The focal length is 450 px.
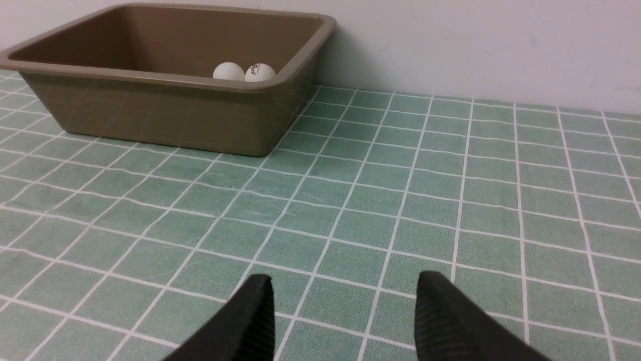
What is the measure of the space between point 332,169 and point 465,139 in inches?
6.17

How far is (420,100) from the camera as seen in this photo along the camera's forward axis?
1.891ft

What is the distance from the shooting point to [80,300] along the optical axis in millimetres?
317

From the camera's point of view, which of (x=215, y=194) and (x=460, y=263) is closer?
(x=460, y=263)

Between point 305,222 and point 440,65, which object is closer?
point 305,222

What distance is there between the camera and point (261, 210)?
15.60 inches

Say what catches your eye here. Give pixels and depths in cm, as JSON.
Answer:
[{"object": "box", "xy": [150, 110], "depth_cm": 44.7}]

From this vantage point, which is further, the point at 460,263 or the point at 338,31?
the point at 338,31

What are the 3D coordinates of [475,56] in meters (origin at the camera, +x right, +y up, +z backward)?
(0.175, 0.159, -0.549)

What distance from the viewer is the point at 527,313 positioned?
0.305 meters

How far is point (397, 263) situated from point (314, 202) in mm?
101

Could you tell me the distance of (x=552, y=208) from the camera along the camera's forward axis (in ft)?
1.298

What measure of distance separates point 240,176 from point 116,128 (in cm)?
15.5

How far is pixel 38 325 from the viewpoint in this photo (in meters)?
0.300

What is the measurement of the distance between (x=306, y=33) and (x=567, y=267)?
1.301 feet

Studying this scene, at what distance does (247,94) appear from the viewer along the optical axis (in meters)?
0.399

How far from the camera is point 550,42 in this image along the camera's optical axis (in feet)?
1.702

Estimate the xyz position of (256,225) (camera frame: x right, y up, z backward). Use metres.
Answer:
(-0.062, -0.031, -0.380)
